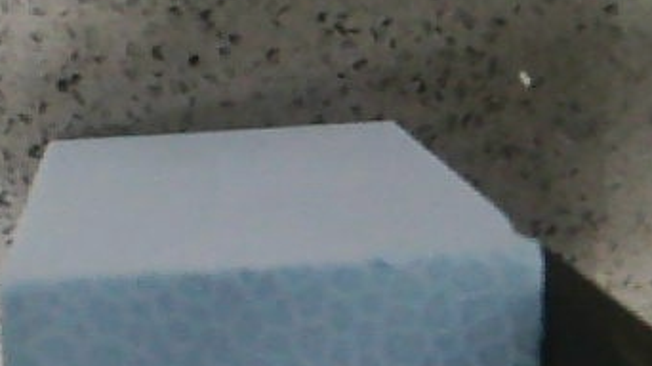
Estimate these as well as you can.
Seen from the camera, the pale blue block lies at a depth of 0.101 meters.
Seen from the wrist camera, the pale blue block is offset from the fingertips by 0.002 meters to the right.
